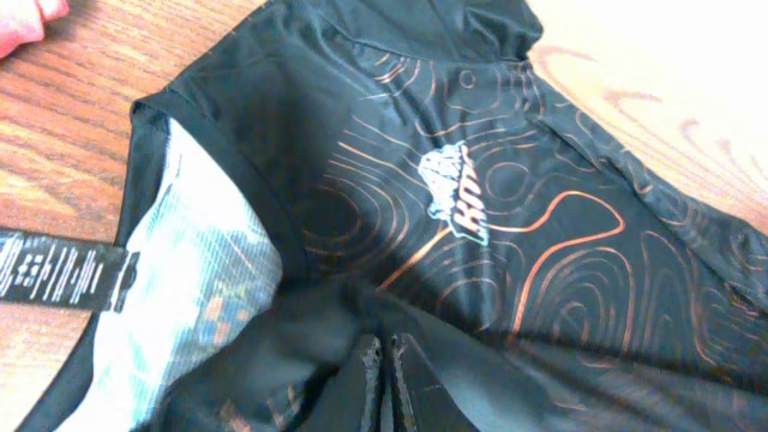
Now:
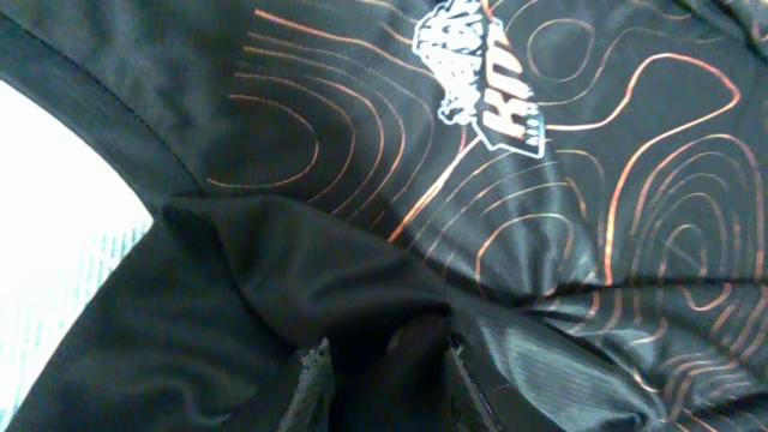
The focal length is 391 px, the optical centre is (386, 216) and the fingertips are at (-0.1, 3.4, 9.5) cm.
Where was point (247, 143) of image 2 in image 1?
[324, 213]
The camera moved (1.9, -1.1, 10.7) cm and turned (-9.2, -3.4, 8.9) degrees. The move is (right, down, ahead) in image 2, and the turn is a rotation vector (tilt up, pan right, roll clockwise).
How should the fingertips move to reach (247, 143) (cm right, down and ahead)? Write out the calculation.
In image 1: (324, 213)
Lens distortion: small
With the camera's turn undone = (324, 213) rotated by (9.2, 3.4, -8.9) degrees = (342, 158)
Disparity in x = 342 − 247 = 95 px
Pixels from centre = 342 − 386 = -44 px
Depth = (focal length × move right − pixels from centre × move ahead) / disparity = (391 × 1.9 − (-44) × 10.7) / 95 = (742.9 − (-470.8)) / 95 = 1213.7 / 95 = 12.8 cm
Right of the camera = (x − centre x) × depth / focal length = (247 − 386) × 12.8 / 391 = -4.6 cm
Down from the camera = (y − centre y) × depth / focal length = (143 − 216) × 12.8 / 391 = -2.4 cm
Offset = (right, down, depth) − fingertips = (-4.6, -2.4, 12.8) − (-0.1, 3.4, 9.5) = (-4.5, -5.8, 3.3) cm
Between the fingers? no
